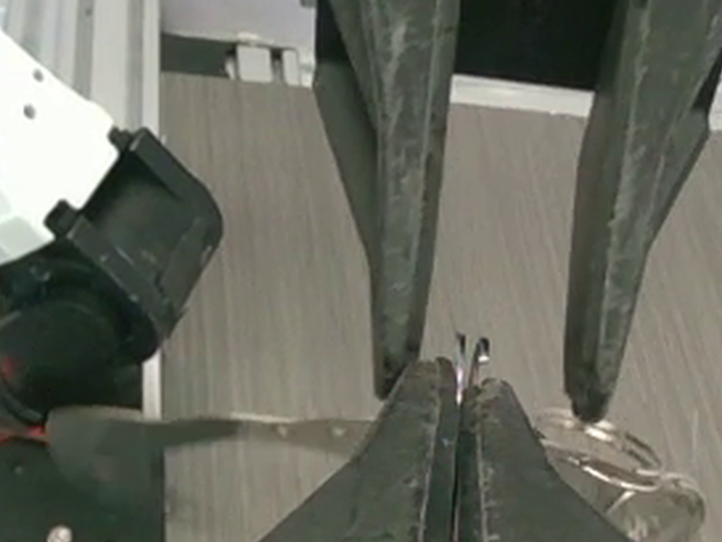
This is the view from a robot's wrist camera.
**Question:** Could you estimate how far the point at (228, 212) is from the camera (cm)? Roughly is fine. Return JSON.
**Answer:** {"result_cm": 66}

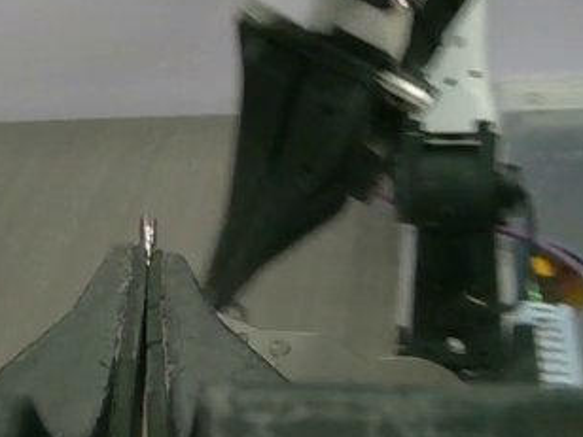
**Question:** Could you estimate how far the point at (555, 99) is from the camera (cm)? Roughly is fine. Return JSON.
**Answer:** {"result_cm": 90}

